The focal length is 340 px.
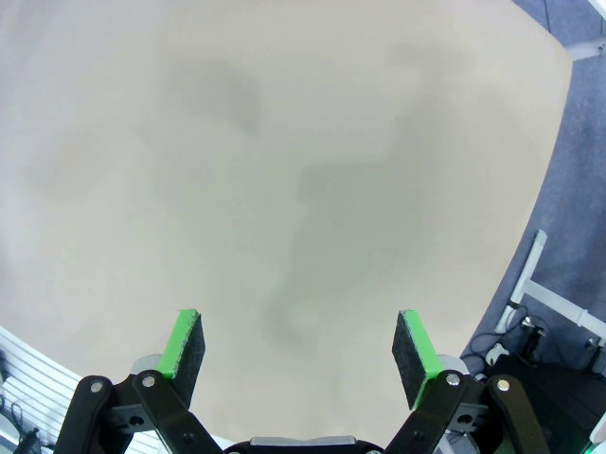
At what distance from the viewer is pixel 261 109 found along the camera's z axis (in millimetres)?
294

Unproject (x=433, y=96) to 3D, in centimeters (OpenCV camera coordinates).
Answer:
(12.9, -13.7, 30.7)

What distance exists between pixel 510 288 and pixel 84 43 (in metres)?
1.713

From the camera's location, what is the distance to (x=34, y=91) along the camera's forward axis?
0.270 meters

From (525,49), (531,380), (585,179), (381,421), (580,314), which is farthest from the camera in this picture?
(585,179)

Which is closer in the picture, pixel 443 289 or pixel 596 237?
pixel 443 289

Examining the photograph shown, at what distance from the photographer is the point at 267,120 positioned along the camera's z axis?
0.297 metres

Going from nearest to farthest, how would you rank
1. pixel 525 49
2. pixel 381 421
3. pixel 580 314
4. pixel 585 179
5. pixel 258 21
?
1. pixel 258 21
2. pixel 525 49
3. pixel 381 421
4. pixel 580 314
5. pixel 585 179

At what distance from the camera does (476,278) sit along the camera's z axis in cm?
36.2

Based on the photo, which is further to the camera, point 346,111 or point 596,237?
point 596,237

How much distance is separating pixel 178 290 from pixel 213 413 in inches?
6.45

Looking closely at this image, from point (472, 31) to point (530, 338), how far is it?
1.626m

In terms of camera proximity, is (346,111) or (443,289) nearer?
(346,111)

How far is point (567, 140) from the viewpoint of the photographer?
4.165 ft

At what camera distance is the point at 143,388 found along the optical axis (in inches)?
3.26

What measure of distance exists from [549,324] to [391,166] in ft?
5.735

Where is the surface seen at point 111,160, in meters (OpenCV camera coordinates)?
(-0.186, -0.071, 0.290)

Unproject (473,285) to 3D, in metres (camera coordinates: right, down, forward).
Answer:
(0.198, 0.060, 0.363)

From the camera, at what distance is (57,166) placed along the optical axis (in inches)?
11.25

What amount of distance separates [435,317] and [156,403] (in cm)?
35.0

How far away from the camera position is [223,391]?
1.164 feet

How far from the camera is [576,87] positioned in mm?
1222

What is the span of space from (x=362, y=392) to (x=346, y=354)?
65 millimetres
